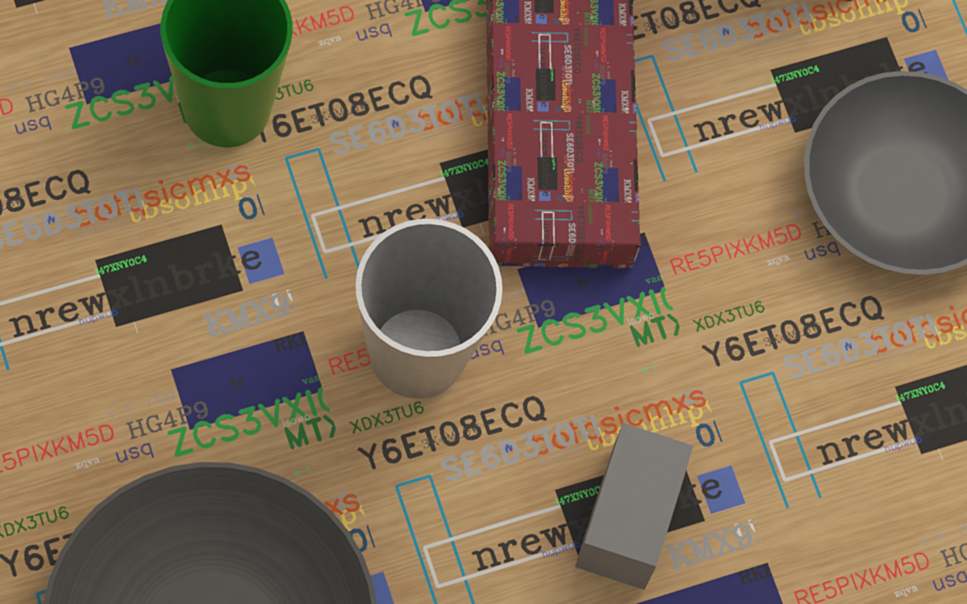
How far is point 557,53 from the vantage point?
1837mm

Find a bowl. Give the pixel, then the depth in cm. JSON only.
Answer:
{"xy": [894, 171], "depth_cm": 186.7}

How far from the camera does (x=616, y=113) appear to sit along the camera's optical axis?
1827 millimetres

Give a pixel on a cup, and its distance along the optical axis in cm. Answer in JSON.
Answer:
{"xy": [227, 57], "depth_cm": 184.3}

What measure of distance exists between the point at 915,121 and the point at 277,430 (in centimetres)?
43.1

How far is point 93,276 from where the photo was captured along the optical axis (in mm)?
1810

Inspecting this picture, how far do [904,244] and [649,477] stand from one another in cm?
23.5

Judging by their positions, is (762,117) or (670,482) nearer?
(670,482)

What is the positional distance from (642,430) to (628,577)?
8.5 cm

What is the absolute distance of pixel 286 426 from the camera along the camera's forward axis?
70.40 inches

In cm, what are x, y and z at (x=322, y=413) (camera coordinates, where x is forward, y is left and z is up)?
(179.2, 9.3, -6.5)

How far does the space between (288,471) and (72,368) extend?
0.458 ft

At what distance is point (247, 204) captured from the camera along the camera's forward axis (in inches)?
72.14

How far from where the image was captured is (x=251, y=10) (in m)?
1.79

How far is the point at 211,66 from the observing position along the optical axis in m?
1.85

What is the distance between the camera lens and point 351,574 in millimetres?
1725

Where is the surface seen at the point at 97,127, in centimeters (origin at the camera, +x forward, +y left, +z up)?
(184.2, 23.0, 10.4)

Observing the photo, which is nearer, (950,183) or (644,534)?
(644,534)
